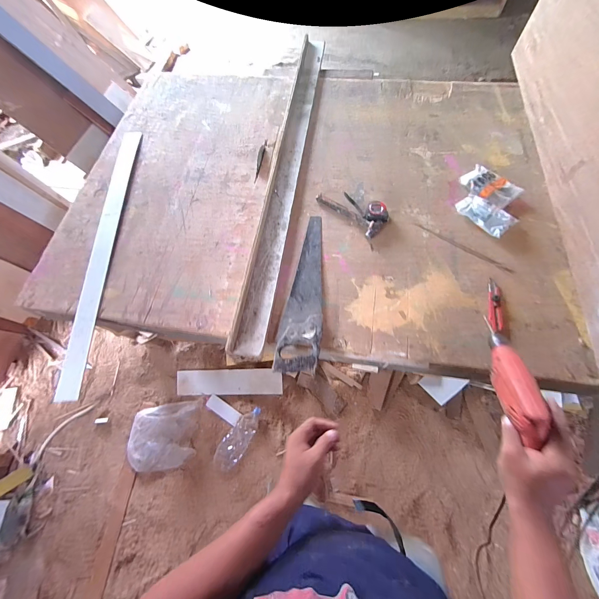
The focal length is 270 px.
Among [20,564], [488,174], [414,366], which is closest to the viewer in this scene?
[414,366]

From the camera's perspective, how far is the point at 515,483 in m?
0.402

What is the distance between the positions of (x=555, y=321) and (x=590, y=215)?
1.063ft

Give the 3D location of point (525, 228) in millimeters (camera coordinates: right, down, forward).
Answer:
(734, -231, 892)

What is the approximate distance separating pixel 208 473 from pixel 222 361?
0.544 meters

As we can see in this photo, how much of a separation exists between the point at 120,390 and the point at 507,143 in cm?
215.5

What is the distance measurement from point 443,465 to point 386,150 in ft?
4.726

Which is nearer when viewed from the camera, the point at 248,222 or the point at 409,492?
the point at 248,222

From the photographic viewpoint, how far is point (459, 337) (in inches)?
29.77

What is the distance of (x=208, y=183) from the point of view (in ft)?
3.398

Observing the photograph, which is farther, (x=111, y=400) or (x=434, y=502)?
(x=111, y=400)

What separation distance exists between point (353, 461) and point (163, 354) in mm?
1162

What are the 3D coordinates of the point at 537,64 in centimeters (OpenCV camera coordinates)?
(95.4, -94.4, 110.0)

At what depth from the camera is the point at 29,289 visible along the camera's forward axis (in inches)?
35.37

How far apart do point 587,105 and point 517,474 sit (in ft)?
3.571

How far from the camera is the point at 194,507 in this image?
51.79 inches

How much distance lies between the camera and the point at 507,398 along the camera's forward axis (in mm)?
449

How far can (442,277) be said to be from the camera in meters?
0.823

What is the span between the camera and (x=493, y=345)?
21.83 inches

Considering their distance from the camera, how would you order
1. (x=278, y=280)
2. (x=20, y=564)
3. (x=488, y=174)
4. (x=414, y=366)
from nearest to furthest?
(x=414, y=366), (x=278, y=280), (x=488, y=174), (x=20, y=564)

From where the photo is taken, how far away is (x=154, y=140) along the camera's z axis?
1.155 m

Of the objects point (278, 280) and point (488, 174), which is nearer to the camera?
point (278, 280)

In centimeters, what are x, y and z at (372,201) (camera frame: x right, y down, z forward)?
(24.7, -32.9, 92.2)
